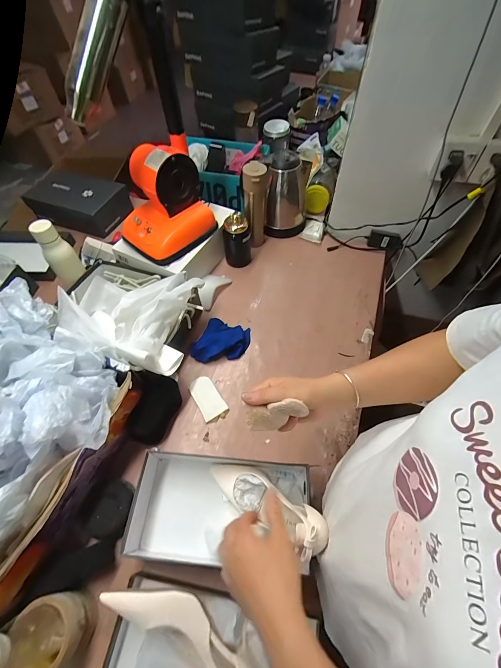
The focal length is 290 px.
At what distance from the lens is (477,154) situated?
25.75 inches

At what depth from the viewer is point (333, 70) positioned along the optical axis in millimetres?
1364

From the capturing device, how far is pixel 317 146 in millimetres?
984

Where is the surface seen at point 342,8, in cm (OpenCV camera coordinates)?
(52.2, -184.0, 162.5)

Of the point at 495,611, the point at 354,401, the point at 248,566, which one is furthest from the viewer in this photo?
the point at 354,401

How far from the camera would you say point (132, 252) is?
75.9cm

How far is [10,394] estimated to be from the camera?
47.1 cm

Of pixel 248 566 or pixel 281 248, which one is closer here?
pixel 248 566

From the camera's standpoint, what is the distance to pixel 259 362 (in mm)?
713

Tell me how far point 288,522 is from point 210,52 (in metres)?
1.283

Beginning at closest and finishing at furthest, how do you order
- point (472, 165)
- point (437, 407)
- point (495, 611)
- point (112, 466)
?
point (495, 611)
point (437, 407)
point (112, 466)
point (472, 165)

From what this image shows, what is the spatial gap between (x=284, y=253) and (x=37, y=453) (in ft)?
2.512

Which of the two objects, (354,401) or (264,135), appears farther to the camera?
(264,135)

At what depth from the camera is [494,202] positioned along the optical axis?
700 mm

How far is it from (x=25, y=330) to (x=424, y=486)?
64.8 cm

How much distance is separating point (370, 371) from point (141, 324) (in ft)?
1.413

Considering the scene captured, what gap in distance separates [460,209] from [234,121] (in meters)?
0.749

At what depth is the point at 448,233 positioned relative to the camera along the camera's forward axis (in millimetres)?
773

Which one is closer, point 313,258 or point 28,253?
point 313,258

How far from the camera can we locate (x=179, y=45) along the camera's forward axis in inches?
40.60

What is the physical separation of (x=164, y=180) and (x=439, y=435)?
694 mm

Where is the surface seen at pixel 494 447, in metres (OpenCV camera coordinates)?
(0.166, 0.078, 0.196)

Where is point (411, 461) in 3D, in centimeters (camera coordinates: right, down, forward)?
(14.1, 11.2, 25.2)
